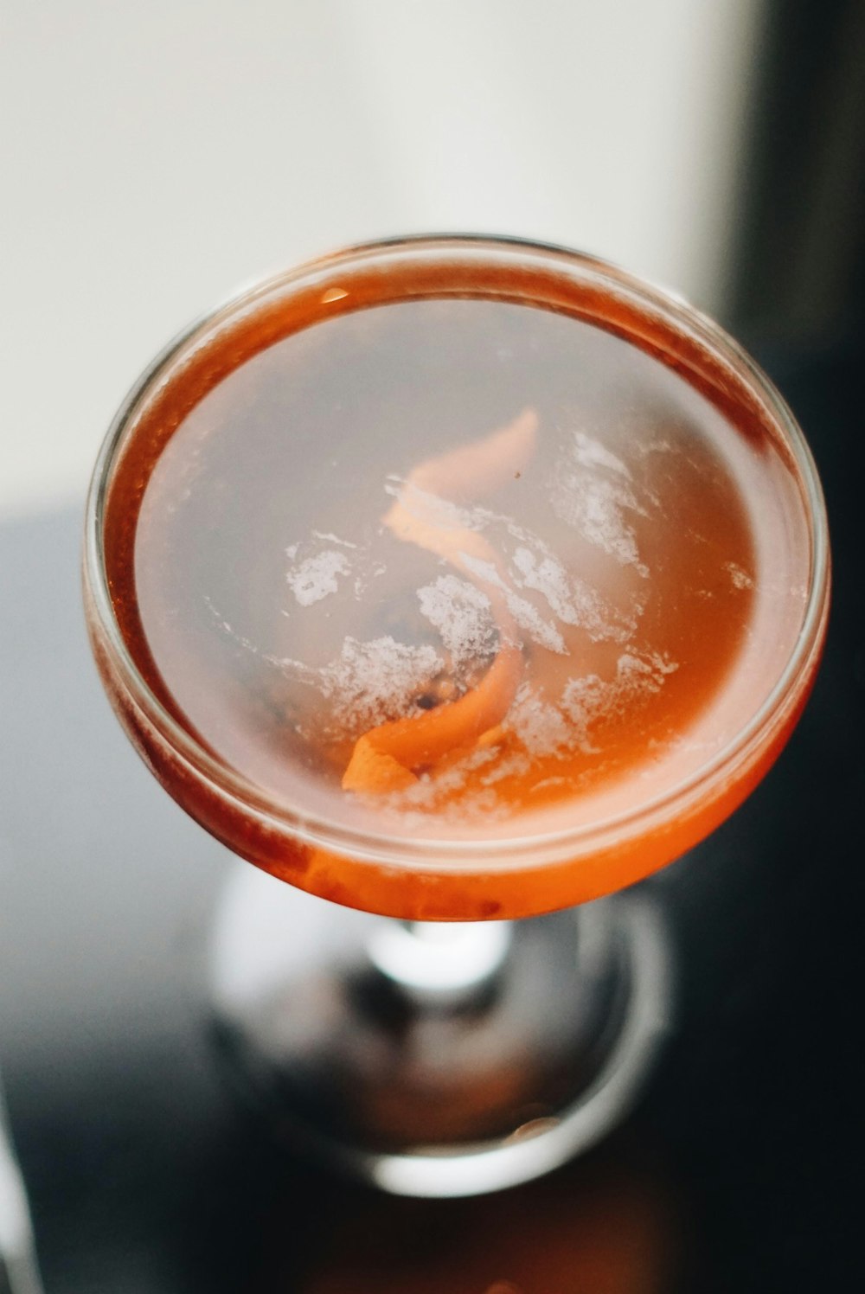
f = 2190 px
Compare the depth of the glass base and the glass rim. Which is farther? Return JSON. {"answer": "glass base"}
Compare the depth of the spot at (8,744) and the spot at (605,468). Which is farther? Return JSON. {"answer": "spot at (8,744)"}
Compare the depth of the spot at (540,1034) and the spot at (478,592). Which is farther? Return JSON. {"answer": "spot at (540,1034)"}
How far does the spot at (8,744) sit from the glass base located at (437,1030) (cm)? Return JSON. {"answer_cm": 8}
